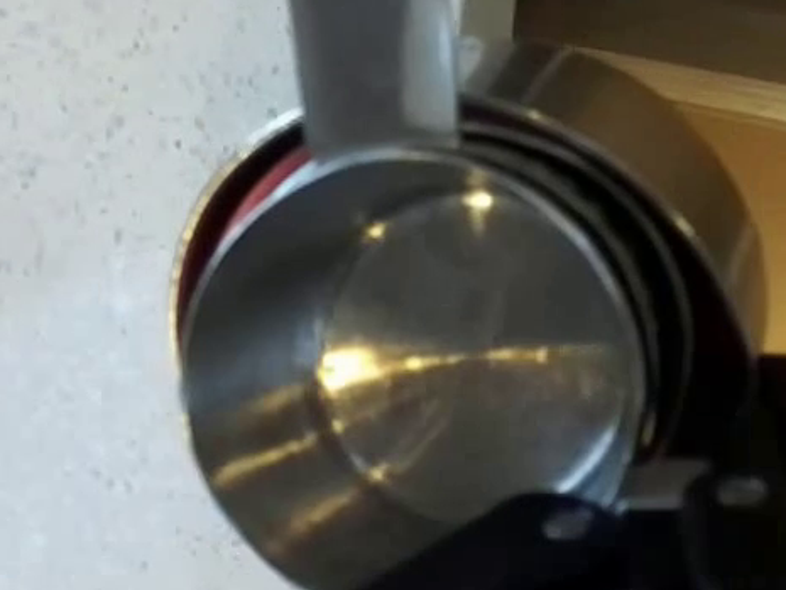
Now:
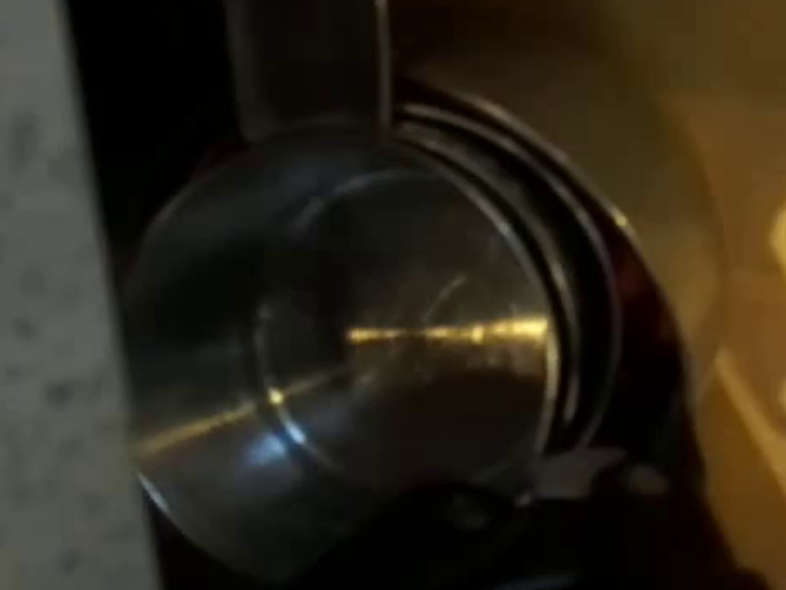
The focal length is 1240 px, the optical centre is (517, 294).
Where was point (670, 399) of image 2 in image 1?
on the gripper
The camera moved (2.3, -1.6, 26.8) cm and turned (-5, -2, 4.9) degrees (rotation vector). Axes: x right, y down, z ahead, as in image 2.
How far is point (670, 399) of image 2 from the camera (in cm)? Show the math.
Same point in image 1: it moves with the camera, so can't triangulate
Depth by eye ≈ 15.1 cm
